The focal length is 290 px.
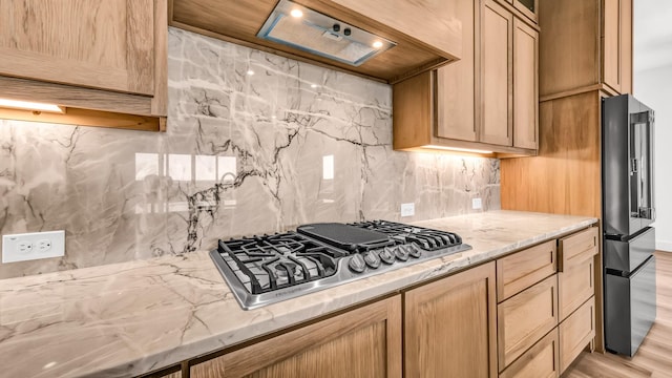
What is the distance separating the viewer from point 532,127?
2148 mm

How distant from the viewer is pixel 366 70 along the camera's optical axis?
1563mm

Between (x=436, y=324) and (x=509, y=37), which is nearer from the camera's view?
(x=436, y=324)

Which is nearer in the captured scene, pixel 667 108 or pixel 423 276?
pixel 423 276

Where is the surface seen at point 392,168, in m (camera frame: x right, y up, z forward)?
(0.34, 0.12, 1.74)

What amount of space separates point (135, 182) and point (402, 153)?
137cm

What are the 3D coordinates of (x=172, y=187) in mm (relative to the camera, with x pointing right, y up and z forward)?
(-613, 6, 1088)

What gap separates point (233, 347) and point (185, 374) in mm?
90

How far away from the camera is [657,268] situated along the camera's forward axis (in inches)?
142

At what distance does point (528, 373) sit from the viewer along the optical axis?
1.36 meters

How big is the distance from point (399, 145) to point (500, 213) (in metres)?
1.13

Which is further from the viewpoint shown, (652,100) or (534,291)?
(652,100)

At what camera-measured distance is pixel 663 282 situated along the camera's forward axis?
10.2 ft

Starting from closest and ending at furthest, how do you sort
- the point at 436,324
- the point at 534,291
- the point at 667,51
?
the point at 436,324 < the point at 534,291 < the point at 667,51

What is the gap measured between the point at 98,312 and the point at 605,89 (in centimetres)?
289

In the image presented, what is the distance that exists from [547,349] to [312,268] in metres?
1.48

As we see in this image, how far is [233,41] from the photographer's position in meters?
1.20

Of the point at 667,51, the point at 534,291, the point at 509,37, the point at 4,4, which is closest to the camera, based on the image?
the point at 4,4

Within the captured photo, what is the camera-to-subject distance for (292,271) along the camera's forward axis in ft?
2.44

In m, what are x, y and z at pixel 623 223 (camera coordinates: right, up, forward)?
(1.87, -0.22, 1.89)

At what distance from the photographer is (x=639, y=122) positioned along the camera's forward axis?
1.93m

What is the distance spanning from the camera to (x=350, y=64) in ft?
4.75

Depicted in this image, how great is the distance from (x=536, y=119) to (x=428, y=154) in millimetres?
963
